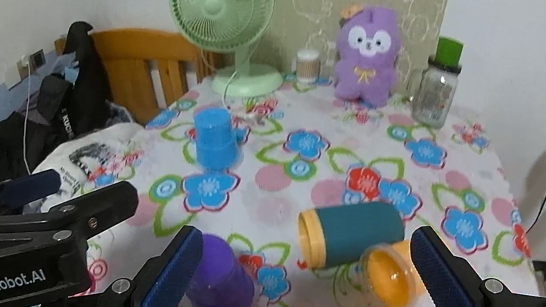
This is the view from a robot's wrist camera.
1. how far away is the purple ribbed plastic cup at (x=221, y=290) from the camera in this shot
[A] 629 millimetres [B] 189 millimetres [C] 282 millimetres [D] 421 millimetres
[B]
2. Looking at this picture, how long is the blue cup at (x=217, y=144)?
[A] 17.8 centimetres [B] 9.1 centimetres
[B]
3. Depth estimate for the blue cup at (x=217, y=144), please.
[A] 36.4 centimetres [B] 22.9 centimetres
[A]
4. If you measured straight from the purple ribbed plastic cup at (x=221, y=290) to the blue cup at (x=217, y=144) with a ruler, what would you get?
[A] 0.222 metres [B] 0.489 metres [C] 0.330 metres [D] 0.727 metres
[A]
